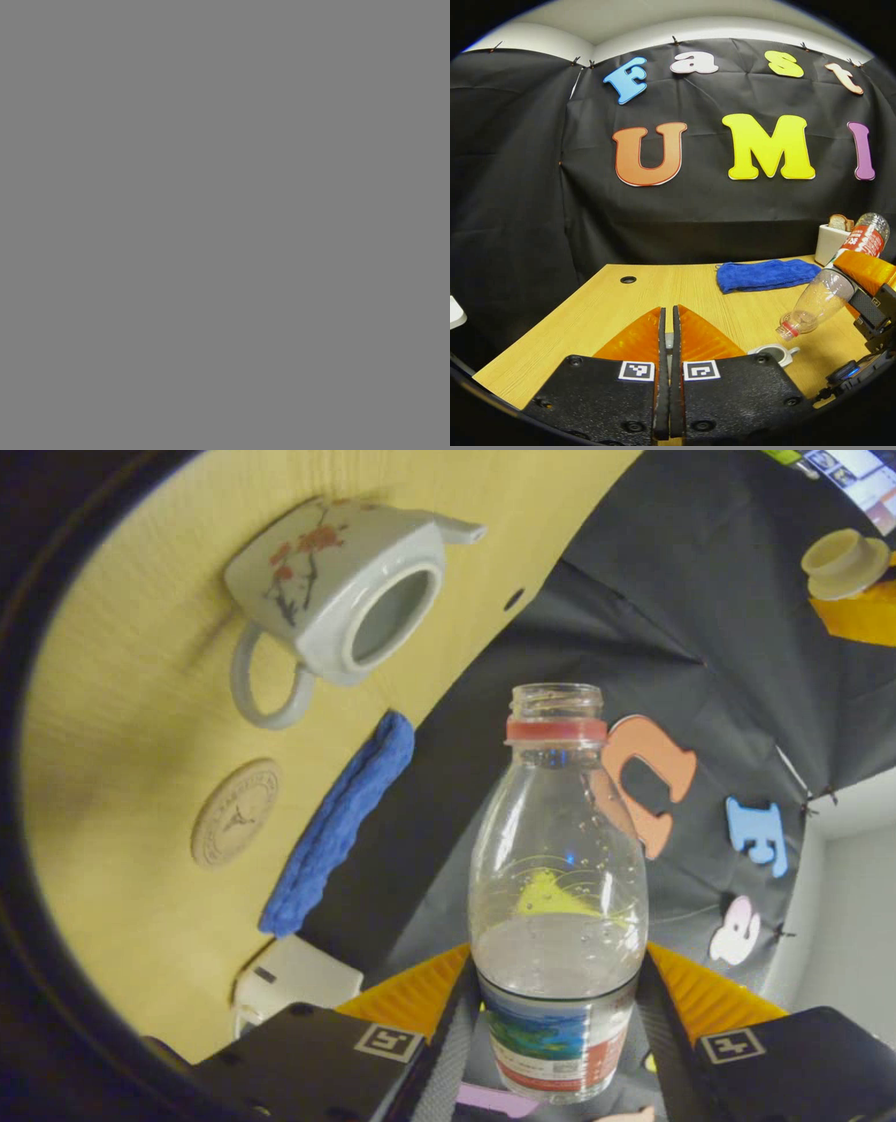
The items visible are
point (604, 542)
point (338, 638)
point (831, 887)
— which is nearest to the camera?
point (338, 638)

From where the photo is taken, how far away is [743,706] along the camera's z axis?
89.9 cm

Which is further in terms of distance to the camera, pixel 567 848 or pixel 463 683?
pixel 463 683

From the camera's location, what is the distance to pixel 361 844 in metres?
0.656

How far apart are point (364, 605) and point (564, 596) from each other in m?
0.902

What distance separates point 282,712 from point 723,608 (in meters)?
1.006

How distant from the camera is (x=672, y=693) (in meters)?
0.856

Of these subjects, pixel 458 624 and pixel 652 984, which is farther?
pixel 458 624

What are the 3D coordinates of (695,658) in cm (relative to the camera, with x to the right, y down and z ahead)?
(69.5, -43.8, 84.5)

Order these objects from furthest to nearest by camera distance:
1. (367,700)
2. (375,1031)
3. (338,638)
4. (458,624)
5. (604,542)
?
(604,542) > (458,624) > (367,700) > (338,638) > (375,1031)

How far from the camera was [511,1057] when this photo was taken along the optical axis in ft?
0.357

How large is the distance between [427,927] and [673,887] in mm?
614

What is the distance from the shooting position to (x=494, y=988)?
0.351 ft

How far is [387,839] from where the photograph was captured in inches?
25.95

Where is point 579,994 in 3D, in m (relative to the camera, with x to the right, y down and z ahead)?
(0.035, 0.074, 0.092)

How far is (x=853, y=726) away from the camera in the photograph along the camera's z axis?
0.698 metres

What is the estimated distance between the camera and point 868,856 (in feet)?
4.132

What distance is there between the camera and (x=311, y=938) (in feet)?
2.019

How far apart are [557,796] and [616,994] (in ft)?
0.250

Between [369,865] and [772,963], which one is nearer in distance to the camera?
[369,865]

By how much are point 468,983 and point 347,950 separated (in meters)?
0.609

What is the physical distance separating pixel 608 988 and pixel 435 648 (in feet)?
1.621

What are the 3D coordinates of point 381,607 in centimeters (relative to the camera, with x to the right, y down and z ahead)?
(-3.1, -7.5, 12.6)
